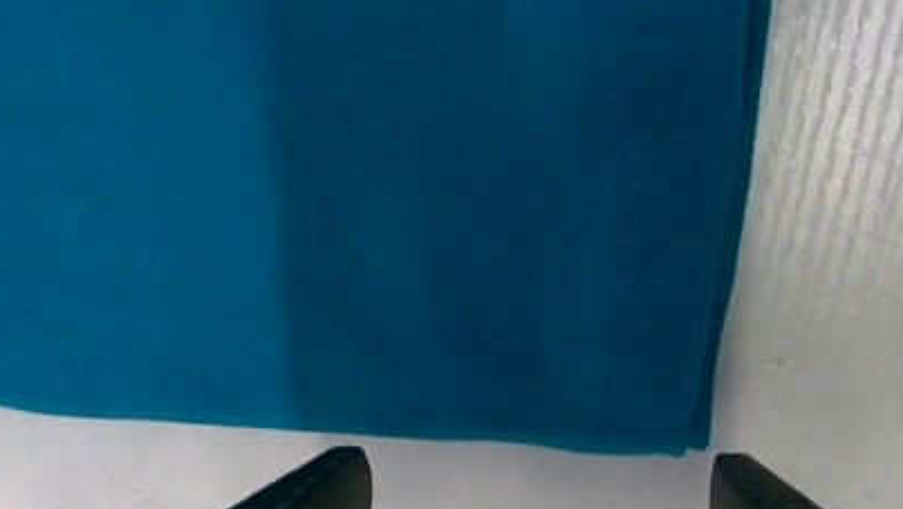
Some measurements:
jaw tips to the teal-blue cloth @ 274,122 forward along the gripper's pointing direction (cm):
3
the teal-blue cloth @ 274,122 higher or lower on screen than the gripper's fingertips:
higher
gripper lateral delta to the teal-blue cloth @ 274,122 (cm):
4 left
